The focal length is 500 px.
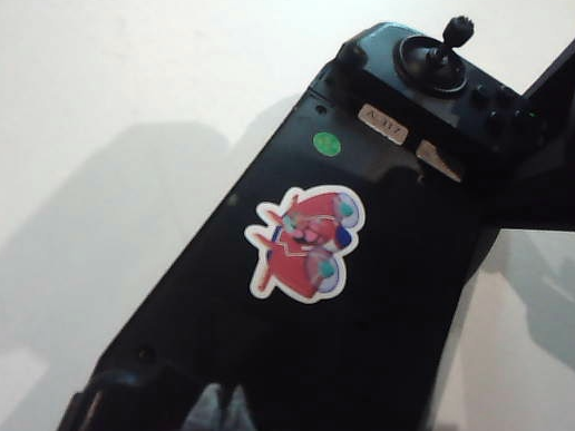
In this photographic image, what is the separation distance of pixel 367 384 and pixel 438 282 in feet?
0.144

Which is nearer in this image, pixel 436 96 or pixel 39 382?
pixel 39 382

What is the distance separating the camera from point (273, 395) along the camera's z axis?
0.414 feet

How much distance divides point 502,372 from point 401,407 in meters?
0.082

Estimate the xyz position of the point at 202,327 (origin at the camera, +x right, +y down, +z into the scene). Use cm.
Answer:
(-2.2, 2.8, 12.8)

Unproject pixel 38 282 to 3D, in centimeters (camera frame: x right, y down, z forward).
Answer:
(-7.4, 2.0, 14.9)

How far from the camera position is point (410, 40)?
195 millimetres

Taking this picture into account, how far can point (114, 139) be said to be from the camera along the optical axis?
17.8 cm

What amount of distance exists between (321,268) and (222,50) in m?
0.115

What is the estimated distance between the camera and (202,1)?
0.727ft

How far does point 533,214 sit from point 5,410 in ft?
0.567

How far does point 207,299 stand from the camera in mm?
132

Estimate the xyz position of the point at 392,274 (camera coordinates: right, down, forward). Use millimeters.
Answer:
(32, 18, 157)

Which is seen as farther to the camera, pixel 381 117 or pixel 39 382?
pixel 381 117

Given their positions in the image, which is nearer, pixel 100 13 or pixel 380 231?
pixel 380 231

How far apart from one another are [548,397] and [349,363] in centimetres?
11.4

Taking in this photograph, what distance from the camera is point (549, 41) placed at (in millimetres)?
320

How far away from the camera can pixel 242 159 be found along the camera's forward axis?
0.195 m

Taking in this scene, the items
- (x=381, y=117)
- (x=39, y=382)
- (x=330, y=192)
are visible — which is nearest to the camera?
(x=39, y=382)

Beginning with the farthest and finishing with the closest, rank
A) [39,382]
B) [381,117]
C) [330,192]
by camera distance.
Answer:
[381,117] → [330,192] → [39,382]

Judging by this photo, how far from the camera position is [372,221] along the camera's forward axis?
164 millimetres

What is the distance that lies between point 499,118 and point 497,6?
0.160m

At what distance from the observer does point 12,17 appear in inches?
7.16
